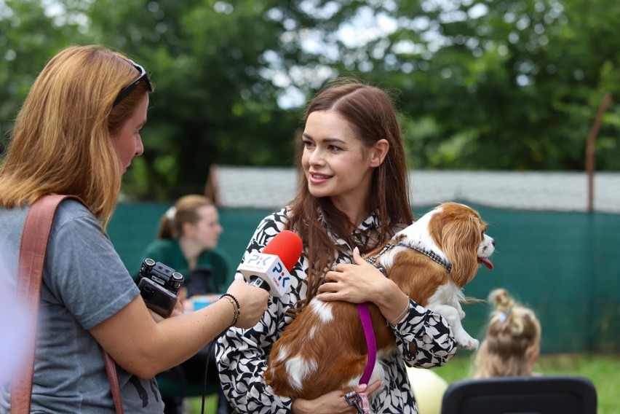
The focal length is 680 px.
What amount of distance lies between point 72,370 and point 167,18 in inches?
795

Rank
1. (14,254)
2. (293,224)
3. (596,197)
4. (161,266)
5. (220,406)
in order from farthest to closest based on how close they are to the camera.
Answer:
1. (596,197)
2. (220,406)
3. (293,224)
4. (161,266)
5. (14,254)

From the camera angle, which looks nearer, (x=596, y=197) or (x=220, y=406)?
(x=220, y=406)

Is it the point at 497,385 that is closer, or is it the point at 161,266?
the point at 161,266

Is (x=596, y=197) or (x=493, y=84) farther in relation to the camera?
(x=493, y=84)

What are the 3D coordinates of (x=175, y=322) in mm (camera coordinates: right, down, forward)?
(-371, 318, 1866)

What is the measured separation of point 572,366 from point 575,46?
1287cm

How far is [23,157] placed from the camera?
1860 millimetres

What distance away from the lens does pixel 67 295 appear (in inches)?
67.9

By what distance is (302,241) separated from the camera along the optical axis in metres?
2.54

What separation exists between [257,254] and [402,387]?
0.81m

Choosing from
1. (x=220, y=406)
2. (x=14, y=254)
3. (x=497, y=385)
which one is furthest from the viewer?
(x=220, y=406)

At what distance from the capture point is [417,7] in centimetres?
1942

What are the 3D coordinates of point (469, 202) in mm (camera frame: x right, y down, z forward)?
(2168, -64, 9180)

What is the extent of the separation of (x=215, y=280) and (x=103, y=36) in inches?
561

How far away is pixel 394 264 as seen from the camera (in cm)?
251

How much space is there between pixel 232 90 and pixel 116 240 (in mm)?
10788

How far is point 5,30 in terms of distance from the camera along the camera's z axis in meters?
21.4

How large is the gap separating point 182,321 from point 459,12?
63.6 feet

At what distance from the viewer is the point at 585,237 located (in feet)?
32.4

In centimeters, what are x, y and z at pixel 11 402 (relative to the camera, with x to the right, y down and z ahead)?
(-76, 50, 172)

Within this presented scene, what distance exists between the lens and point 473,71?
701 inches

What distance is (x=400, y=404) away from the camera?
2496 mm
